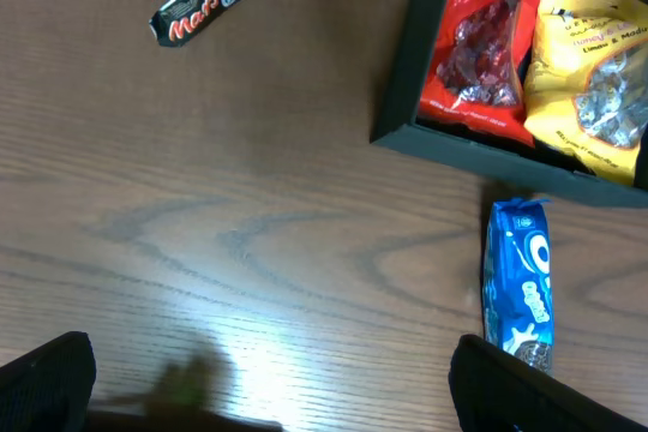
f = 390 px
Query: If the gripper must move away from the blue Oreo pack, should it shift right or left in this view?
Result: Left
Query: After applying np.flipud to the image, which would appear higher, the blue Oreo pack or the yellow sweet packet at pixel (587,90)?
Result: The blue Oreo pack
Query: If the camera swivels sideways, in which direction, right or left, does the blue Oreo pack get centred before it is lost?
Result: Right
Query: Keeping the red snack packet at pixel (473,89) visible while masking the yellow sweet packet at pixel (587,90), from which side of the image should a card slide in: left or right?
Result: Right
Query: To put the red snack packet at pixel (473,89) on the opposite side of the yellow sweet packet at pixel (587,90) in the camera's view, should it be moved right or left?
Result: Right
